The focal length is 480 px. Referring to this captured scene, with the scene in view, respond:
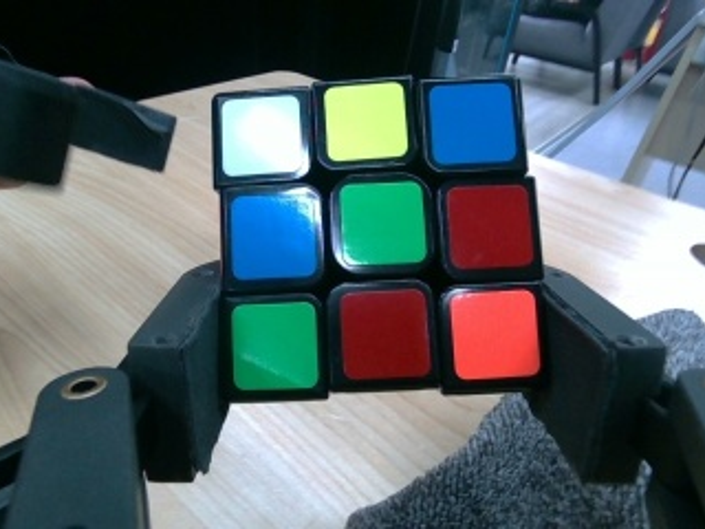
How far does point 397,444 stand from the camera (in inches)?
8.35

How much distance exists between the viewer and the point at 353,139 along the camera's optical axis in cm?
8.7

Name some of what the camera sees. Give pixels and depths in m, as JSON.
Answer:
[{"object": "cube", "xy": [375, 234], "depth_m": 0.085}]

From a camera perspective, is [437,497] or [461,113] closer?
[461,113]

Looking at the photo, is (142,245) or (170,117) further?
(142,245)

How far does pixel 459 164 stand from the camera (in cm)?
8.6

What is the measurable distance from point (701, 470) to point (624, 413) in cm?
1.5

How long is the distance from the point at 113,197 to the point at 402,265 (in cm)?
33.7

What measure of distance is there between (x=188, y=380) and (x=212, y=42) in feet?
4.487

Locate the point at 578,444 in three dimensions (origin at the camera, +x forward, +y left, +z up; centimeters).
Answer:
(7.3, -3.4, -2.7)

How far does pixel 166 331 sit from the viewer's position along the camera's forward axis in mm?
68

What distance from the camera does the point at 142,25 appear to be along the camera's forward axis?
41.32 inches

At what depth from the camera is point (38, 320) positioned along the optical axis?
24.9 cm

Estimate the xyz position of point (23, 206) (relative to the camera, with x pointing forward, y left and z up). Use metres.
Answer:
(0.335, 0.239, 0.042)

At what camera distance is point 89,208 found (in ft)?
1.119

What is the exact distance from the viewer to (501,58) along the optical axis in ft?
6.070

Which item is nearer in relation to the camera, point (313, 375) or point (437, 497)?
point (313, 375)
